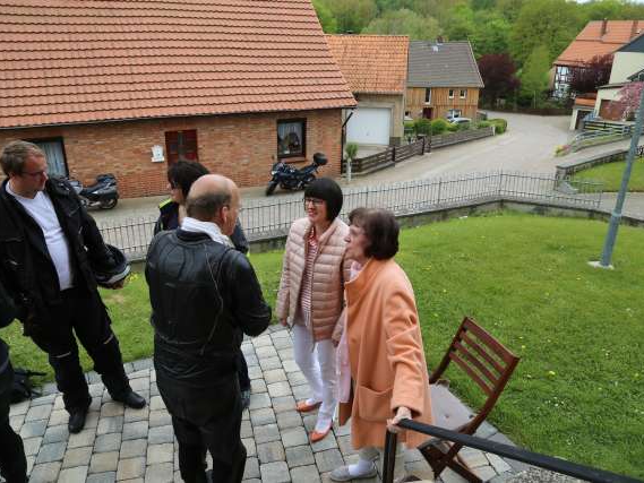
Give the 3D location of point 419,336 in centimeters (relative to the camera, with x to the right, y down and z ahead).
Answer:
(53, 52, 281)

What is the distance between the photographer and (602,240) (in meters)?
10.5

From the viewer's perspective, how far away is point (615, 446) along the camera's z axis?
13.6 ft

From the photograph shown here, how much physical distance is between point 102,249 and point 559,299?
5.85m

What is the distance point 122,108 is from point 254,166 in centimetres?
451

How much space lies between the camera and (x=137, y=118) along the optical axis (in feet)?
48.0

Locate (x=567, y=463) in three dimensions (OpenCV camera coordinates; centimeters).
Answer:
(93, 84, 194)

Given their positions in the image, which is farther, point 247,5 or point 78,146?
point 247,5

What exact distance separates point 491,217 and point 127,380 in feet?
36.6

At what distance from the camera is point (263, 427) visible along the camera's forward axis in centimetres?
430

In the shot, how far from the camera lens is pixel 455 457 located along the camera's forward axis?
3.71 m

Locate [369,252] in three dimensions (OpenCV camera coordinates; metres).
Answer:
(0.28, 0.07, 2.97)

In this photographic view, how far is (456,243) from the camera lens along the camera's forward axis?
9.71m

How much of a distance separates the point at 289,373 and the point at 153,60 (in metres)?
13.6

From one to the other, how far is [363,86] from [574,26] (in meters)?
46.9

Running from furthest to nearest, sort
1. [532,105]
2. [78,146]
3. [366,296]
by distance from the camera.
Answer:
1. [532,105]
2. [78,146]
3. [366,296]

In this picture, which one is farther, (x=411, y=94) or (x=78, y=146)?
(x=411, y=94)

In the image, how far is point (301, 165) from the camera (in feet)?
59.8

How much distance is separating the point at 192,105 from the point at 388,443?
47.4 feet

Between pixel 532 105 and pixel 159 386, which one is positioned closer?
pixel 159 386

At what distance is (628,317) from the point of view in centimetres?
652

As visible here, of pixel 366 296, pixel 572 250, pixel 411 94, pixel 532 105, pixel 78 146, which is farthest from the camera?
pixel 532 105

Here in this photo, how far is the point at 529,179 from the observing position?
698 inches
